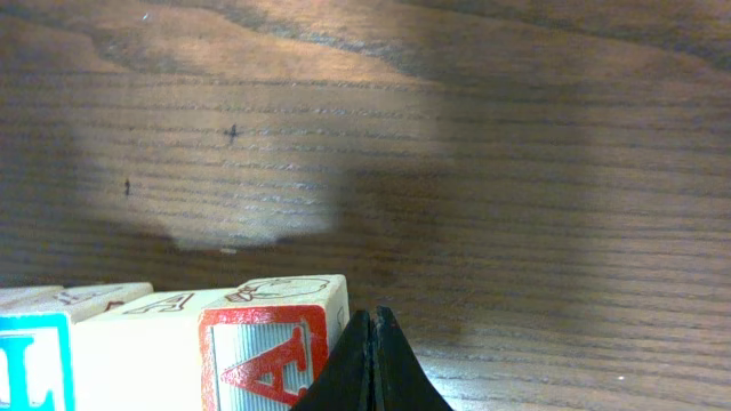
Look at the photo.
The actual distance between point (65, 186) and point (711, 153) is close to 18.8 centimeters.
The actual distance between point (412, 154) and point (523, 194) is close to 3.3 centimeters.
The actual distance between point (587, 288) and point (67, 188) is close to 15.9 centimeters.
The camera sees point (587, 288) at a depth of 10.2 centimeters.
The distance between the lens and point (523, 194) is 10.3 centimeters.
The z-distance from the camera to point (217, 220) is 11.2 centimeters.
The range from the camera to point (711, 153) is 9.8 centimeters.
